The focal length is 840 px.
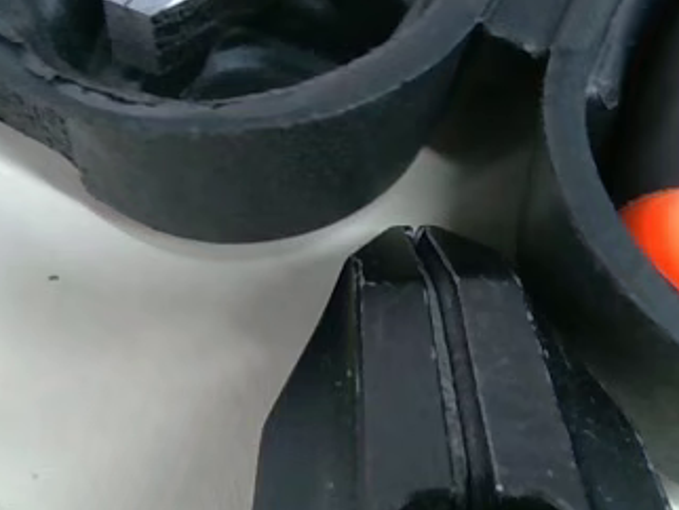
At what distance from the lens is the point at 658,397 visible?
0.072 metres

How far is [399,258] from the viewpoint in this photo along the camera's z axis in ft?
0.274

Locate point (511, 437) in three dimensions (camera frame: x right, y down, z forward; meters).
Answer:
(0.013, 0.013, 0.061)

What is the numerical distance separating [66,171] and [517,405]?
6.7 cm

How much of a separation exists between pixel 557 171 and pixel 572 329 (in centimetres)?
1.5

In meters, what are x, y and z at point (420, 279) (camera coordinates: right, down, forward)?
(0.008, 0.002, 0.078)

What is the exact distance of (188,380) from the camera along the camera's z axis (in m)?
0.095

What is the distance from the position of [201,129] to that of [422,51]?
2.2 centimetres

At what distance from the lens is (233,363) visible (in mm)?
96

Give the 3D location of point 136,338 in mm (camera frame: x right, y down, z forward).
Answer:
(-24, 10, 97)

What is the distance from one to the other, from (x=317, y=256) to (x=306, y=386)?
0.110 feet

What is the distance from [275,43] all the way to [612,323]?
53 mm

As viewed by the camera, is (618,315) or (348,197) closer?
(618,315)

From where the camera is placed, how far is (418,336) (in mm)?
70

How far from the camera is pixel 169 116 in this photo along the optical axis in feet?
0.237

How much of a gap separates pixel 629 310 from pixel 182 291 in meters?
0.054

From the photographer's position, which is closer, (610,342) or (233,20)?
(610,342)

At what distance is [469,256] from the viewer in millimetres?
82

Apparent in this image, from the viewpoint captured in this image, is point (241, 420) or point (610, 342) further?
point (241, 420)

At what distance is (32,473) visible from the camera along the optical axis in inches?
3.53

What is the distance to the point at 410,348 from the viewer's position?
68mm
